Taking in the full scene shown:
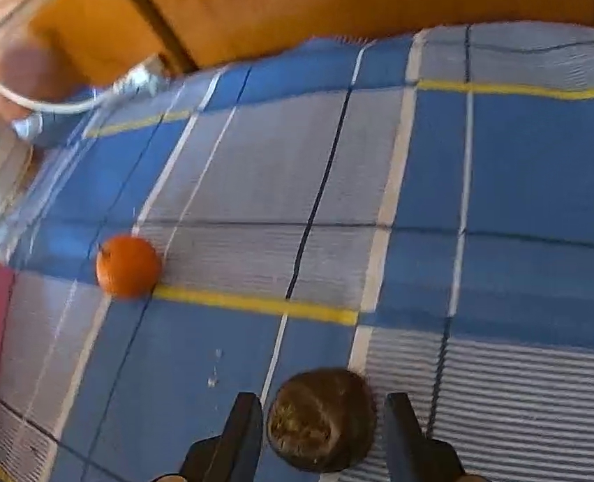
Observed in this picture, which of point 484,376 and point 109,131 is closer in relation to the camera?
point 484,376

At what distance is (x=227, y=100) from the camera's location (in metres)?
0.329

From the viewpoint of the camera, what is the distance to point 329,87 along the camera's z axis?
28.4 cm

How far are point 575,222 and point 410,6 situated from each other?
22.0 cm

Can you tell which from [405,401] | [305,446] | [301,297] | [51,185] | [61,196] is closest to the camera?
[405,401]

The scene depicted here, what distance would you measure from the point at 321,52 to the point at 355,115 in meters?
0.088

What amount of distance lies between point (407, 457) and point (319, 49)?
0.316 metres

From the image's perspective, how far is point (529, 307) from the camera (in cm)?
16.0

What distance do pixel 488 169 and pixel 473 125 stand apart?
34 mm

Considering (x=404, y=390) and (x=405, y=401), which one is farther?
(x=404, y=390)

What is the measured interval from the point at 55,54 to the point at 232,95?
280 millimetres

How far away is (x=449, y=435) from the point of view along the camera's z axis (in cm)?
14.7

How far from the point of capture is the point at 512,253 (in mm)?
176

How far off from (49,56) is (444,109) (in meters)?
0.459

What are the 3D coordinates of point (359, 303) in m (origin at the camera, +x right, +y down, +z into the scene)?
(0.029, 0.028, 0.193)

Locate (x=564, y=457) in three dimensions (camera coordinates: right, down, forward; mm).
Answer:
(101, 79, 123)

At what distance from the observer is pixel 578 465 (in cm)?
11.9

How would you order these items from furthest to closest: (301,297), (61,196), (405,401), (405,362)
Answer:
(61,196), (301,297), (405,362), (405,401)

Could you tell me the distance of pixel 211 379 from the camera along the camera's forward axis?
201 millimetres

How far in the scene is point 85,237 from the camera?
0.307 meters

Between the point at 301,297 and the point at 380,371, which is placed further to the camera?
the point at 301,297

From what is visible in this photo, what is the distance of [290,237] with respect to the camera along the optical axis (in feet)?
0.752

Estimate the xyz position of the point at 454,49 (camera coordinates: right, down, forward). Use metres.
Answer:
(0.105, -0.134, 0.261)
